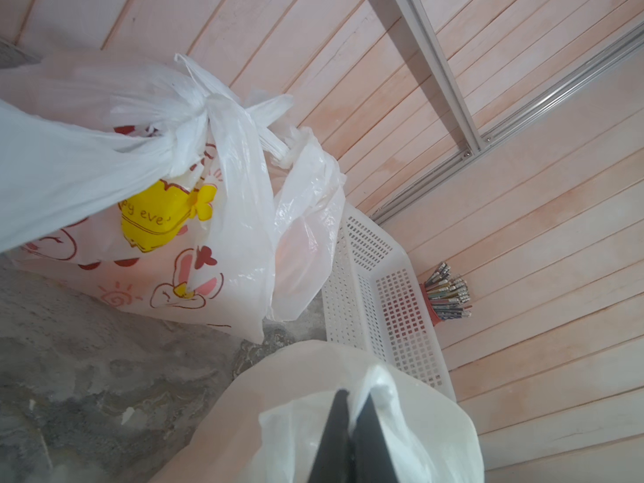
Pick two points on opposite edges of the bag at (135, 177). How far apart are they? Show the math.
Actual span ≈ 19.4 cm
Opposite edges: (107, 302), (161, 65)
Span in the image = √((161 - 107)² + (302 - 65)²) = 243 px
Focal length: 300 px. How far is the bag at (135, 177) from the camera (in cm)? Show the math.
Distance from the camera = focal length × actual span / span in the image = 300 × 19.4 / 243 = 24.0 cm
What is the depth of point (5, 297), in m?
0.228
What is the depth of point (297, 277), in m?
0.372
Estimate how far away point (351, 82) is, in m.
0.546
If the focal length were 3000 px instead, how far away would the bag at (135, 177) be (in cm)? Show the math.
Distance from the camera = focal length × actual span / span in the image = 3000 × 19.4 / 243 = 239.5 cm
